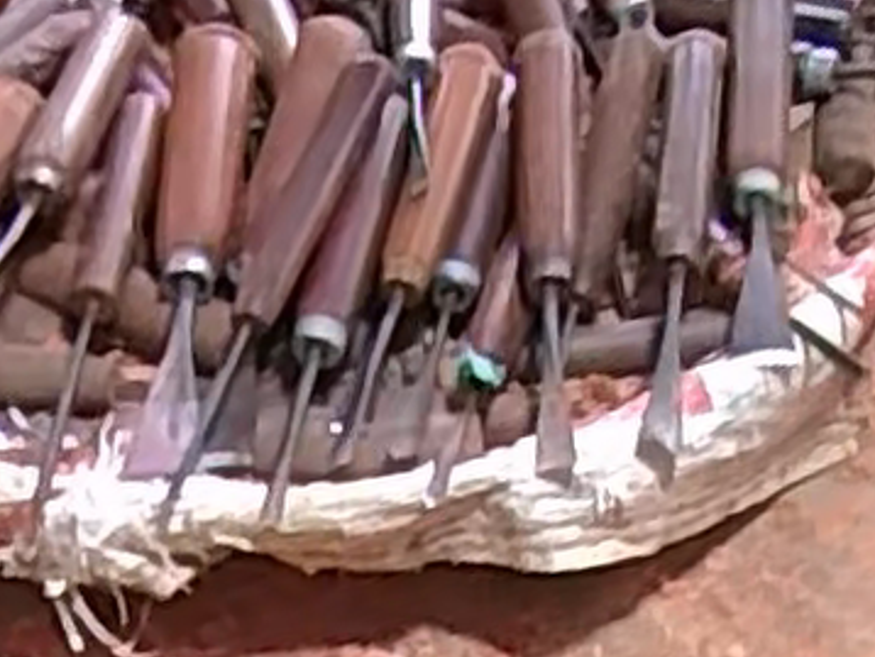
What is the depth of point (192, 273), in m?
0.53
